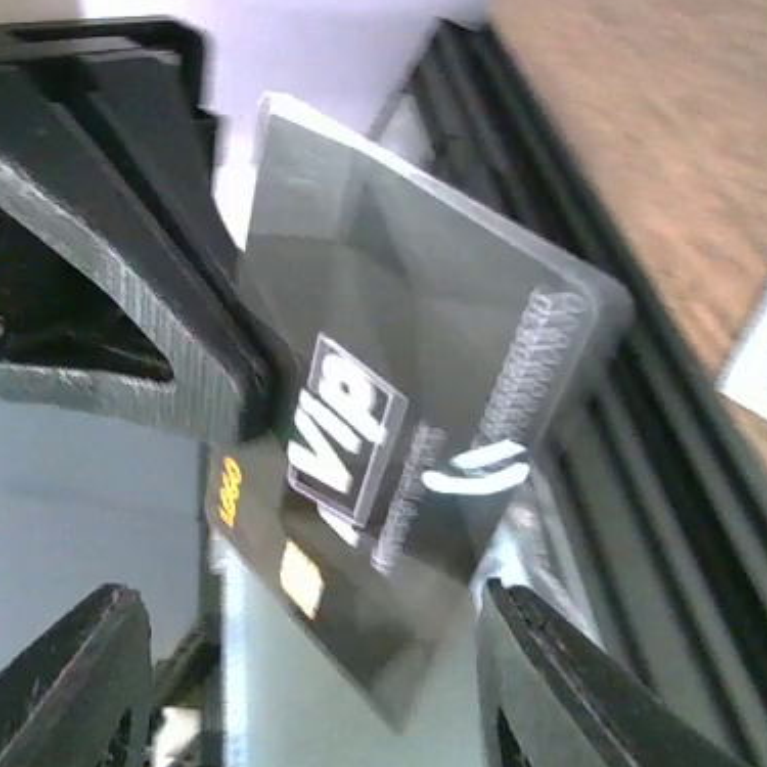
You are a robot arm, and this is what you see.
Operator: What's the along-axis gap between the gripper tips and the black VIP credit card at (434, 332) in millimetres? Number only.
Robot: 14
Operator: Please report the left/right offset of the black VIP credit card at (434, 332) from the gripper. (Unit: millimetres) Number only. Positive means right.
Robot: +14
